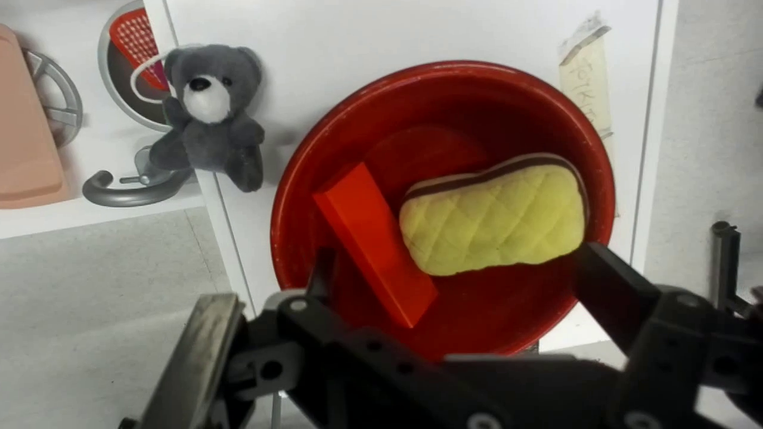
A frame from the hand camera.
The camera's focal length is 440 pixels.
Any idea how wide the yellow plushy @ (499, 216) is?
around 1.8 inches

